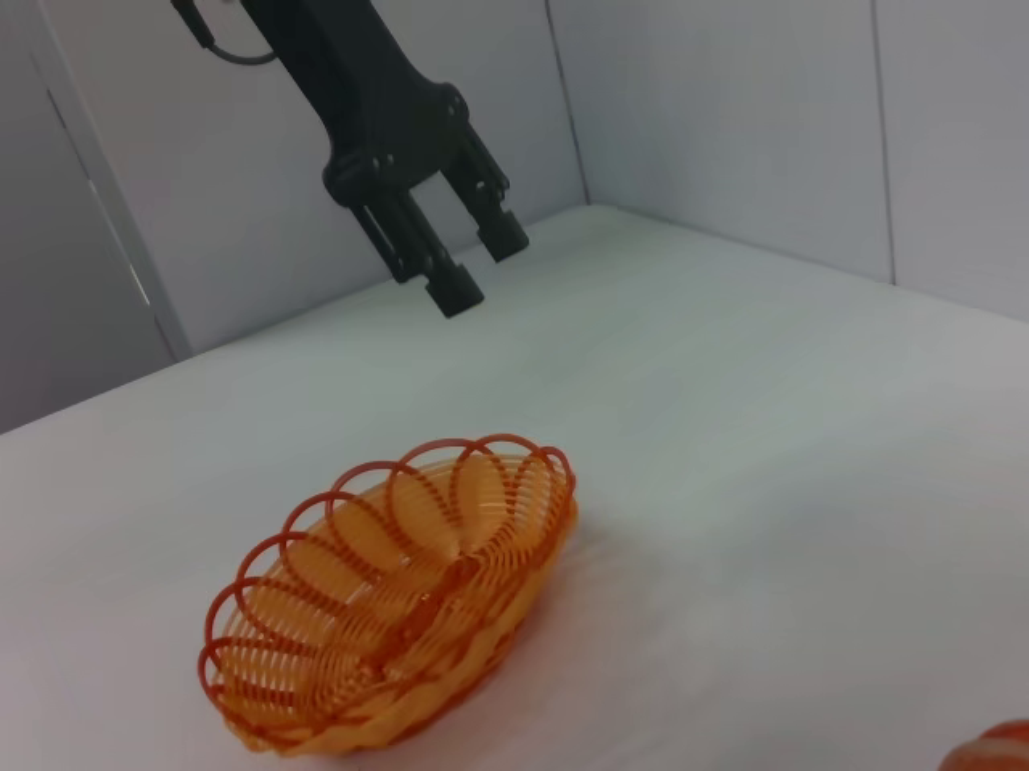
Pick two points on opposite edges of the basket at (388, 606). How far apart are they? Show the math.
True size: about 17.5 cm
Edges: (238, 736), (548, 446)
Size in the image = sqrt((548 - 238)^2 + (736 - 446)^2) = 424 px
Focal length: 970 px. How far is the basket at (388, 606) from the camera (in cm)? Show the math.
Depth = focal length * true size / size in the image = 970 * 17.5 / 424 = 40.0 cm
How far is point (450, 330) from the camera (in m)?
0.746
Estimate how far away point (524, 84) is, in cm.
89.0
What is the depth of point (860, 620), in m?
0.371
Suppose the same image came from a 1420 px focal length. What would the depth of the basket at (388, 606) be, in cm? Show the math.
Depth = focal length * true size / size in the image = 1420 * 17.5 / 424 = 58.6 cm
